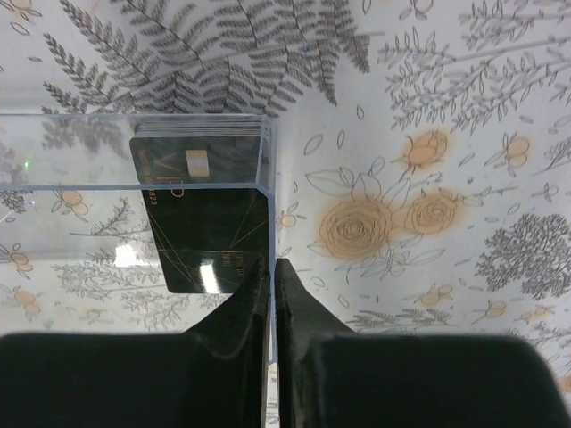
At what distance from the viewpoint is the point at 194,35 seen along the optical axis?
0.518ft

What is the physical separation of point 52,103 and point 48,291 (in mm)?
127

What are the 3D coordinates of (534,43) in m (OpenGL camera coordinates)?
(0.104, 0.072, -0.164)

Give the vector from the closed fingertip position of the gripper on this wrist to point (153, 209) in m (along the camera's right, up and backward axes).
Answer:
(-0.049, 0.022, -0.008)

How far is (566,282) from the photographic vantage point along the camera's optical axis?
242 mm

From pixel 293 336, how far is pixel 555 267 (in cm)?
22.7

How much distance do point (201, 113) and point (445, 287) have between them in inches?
7.06

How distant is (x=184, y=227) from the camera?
6.40 inches

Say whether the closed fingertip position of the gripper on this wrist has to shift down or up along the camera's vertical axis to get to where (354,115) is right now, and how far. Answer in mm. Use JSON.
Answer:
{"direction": "up", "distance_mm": 65}

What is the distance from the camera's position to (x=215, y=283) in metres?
0.180

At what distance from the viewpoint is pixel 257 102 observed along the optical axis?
0.572ft

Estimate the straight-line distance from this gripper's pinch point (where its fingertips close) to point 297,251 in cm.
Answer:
7.6

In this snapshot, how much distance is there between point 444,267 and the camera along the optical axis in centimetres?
23.3

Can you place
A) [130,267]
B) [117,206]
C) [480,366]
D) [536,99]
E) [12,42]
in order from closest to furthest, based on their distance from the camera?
[480,366] → [12,42] → [536,99] → [117,206] → [130,267]

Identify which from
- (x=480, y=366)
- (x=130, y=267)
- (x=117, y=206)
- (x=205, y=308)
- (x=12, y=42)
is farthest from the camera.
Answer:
(x=205, y=308)

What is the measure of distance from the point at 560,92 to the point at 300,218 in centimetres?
13.4

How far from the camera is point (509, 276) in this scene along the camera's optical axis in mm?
239

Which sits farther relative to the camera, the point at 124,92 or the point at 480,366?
the point at 124,92

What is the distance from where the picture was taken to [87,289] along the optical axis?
0.237 m

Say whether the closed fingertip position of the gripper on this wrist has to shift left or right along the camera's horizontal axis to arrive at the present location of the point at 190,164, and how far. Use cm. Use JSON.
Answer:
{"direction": "left", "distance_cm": 3.3}

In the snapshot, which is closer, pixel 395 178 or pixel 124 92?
pixel 124 92

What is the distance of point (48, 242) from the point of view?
0.216 meters

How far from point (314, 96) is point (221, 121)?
4.4 cm

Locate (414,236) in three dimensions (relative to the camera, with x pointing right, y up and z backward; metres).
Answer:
(0.073, -0.013, -0.220)

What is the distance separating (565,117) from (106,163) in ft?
0.720

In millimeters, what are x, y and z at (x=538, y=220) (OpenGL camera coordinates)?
(140, -4, -215)

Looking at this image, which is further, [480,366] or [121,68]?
[121,68]
